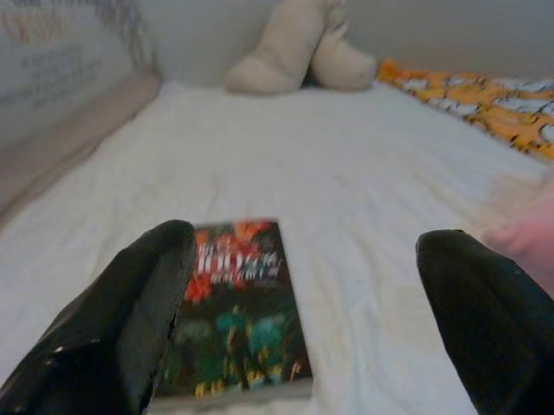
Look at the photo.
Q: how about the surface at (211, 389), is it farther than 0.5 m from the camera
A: no
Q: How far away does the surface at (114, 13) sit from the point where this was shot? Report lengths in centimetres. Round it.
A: approximately 94 cm
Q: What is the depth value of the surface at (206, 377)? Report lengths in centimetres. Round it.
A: approximately 24 cm
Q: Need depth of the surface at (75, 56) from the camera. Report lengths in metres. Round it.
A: approximately 0.73 m
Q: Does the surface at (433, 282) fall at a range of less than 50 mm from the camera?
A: no
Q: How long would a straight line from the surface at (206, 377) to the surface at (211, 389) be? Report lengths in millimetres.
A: approximately 10 mm
